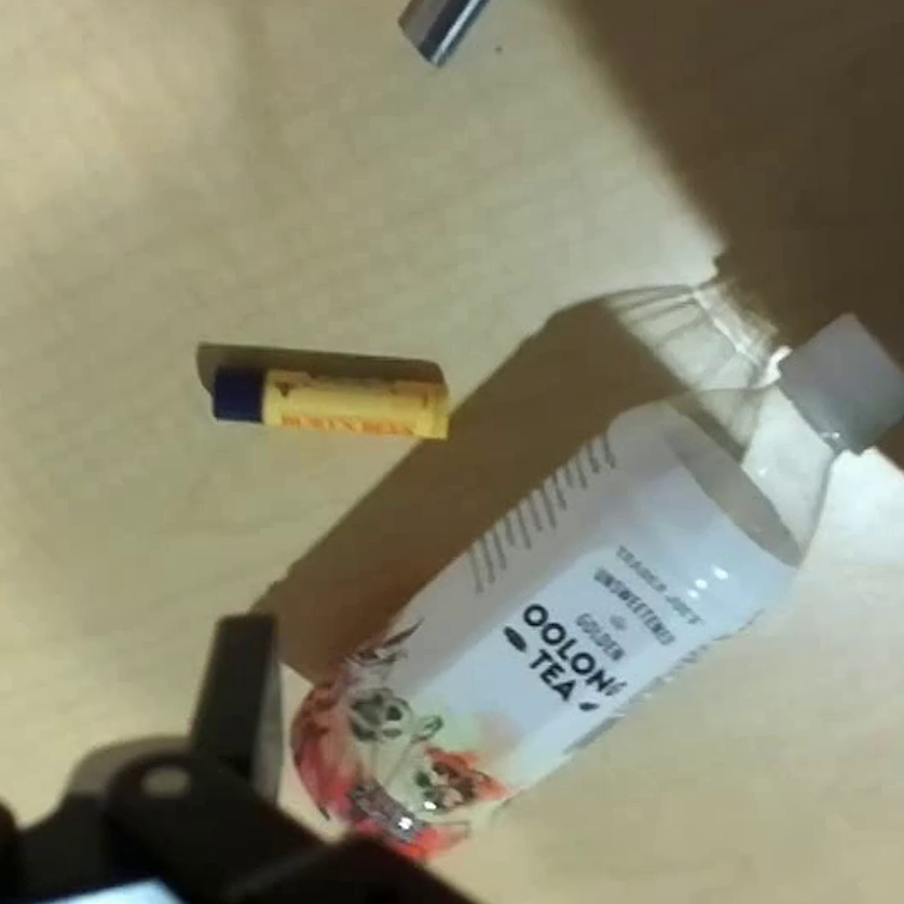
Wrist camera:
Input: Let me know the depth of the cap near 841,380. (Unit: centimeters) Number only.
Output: 33.6
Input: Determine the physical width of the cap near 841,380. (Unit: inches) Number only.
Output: 1.3
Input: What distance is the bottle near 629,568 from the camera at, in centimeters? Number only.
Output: 32.6
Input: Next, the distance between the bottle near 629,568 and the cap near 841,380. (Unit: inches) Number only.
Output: 3.1
